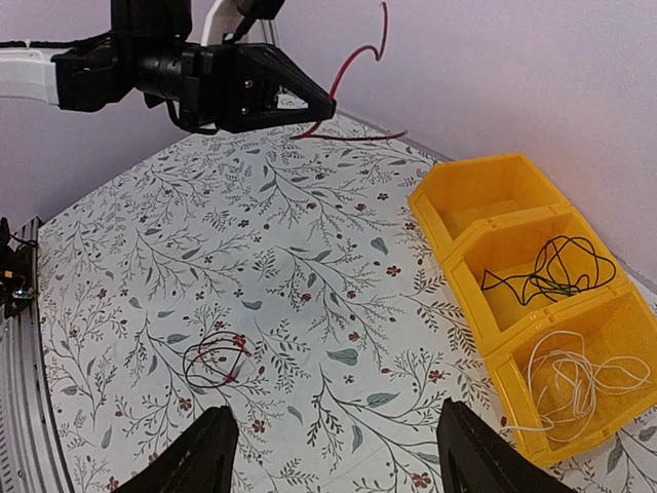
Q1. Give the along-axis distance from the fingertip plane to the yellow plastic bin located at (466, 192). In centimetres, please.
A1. 38.2

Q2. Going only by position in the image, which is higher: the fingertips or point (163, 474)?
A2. the fingertips

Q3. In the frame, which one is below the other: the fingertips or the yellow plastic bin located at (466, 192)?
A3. the fingertips

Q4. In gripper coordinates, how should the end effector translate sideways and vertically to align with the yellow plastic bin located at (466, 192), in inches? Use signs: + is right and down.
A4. 7.5, 1.7

